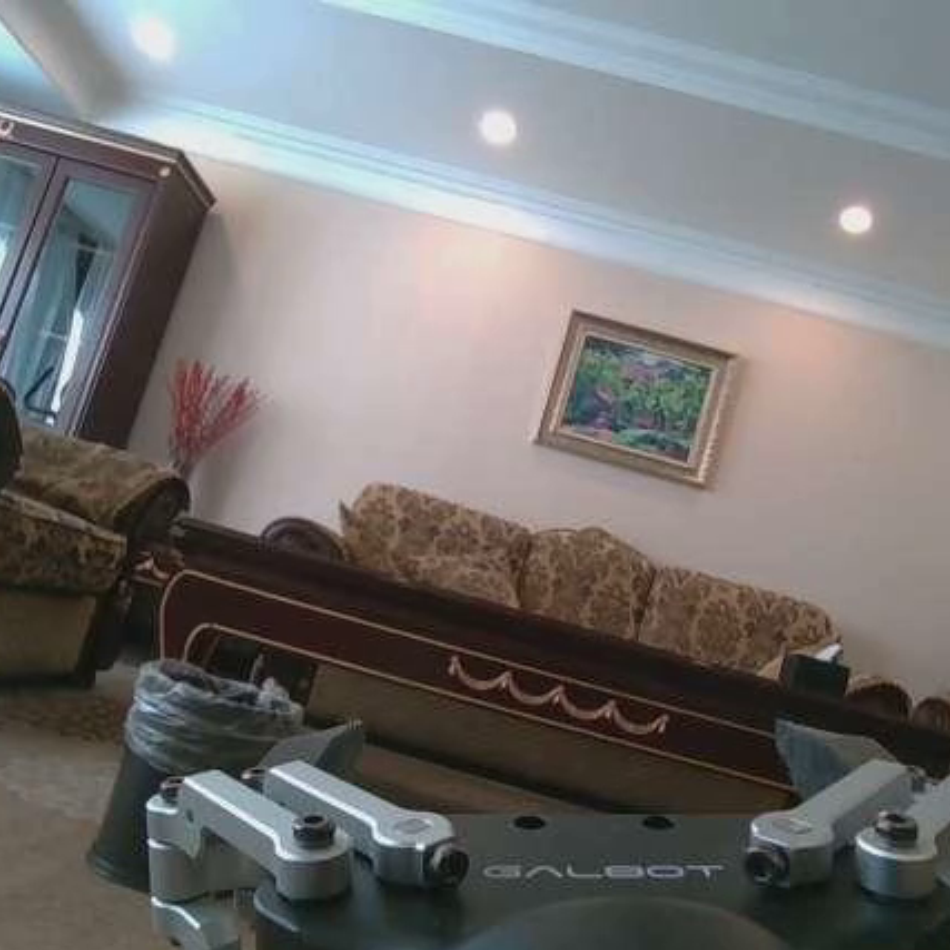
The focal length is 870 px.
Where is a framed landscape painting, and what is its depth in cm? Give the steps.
Location: (637, 399)
Edge pixels: (556, 376), (718, 421)
Apparent span = √((718 − 556)² + (421 − 376)²) = 168 px
Actual span ≈ 76.4 cm
Depth = focal length × actual span / apparent span = 870 × 76.4 / 168 = 395.6 cm
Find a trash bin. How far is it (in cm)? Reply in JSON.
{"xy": [192, 721], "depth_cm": 114.2}
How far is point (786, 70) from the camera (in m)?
3.01
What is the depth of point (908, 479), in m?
3.90
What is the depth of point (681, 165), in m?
3.54
